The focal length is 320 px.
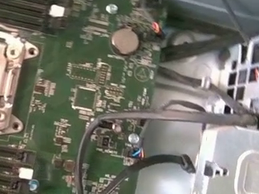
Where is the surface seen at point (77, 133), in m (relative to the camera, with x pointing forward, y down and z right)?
(0.233, 0.027, -0.039)

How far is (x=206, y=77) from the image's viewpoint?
276 millimetres

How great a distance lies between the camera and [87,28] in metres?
0.240

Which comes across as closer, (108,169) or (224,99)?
(108,169)

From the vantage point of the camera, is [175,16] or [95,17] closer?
[95,17]

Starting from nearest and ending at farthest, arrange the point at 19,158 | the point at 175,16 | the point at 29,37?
1. the point at 19,158
2. the point at 29,37
3. the point at 175,16

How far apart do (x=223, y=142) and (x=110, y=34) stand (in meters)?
0.120

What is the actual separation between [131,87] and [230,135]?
9.3 cm

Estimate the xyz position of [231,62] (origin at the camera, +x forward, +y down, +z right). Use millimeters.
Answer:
(276, -28, 84)

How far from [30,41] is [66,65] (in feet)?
0.106

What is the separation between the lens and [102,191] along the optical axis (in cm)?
23.2

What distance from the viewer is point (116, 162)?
23.8cm

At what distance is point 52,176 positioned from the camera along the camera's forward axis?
8.87 inches

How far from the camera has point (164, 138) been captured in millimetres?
264

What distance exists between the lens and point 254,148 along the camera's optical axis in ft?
0.579

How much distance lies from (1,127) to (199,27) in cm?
18.3

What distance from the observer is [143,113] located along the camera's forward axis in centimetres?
19.6
